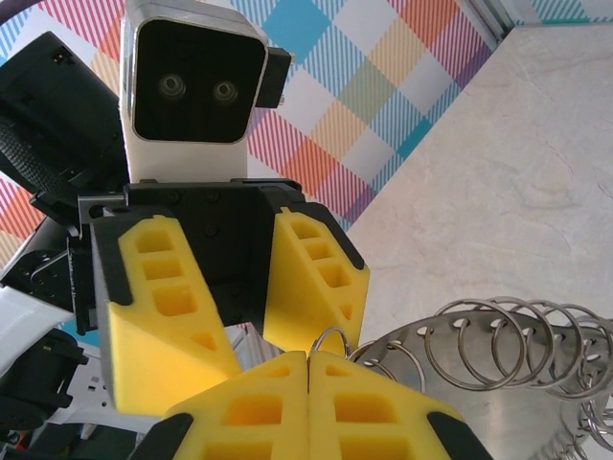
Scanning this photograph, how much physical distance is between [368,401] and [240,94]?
0.376 ft

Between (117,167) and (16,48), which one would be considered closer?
(117,167)

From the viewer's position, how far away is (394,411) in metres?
0.066

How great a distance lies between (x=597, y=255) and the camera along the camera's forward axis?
1.259ft

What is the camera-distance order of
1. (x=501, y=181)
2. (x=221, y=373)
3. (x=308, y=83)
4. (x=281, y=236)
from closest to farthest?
(x=221, y=373), (x=281, y=236), (x=501, y=181), (x=308, y=83)

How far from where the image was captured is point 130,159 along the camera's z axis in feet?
0.474

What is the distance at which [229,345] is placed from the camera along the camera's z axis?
95 millimetres

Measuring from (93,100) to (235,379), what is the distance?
0.172 m

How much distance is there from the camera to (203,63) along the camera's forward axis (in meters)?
0.128

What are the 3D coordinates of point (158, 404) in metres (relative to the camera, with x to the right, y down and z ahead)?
(-0.037, 0.045, 0.097)

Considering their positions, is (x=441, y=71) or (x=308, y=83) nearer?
(x=308, y=83)

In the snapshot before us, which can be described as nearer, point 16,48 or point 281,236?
point 281,236

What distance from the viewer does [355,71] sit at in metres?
0.675

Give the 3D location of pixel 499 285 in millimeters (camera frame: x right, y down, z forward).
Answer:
(237, 65, 449)

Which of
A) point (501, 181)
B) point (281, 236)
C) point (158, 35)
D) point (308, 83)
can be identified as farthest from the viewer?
point (308, 83)

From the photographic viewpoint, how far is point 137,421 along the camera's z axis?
43.7 centimetres

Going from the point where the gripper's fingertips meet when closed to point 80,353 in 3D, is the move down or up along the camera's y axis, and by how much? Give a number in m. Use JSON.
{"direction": "down", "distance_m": 0.101}

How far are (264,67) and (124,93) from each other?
5.0 centimetres

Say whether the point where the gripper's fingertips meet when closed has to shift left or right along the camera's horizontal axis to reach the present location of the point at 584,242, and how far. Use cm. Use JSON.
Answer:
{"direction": "right", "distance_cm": 30.1}

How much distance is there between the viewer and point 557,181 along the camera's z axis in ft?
1.492

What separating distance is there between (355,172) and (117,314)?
70.7cm

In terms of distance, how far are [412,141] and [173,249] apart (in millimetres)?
735

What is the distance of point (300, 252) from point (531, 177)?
1.534ft

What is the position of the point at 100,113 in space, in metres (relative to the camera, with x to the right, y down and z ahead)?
(-0.102, -0.059, 0.188)

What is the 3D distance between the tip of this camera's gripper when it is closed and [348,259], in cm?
5.4

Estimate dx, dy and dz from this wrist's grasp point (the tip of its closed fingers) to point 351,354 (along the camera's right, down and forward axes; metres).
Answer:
(0.013, 0.001, 0.018)

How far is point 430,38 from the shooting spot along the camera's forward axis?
0.687 m
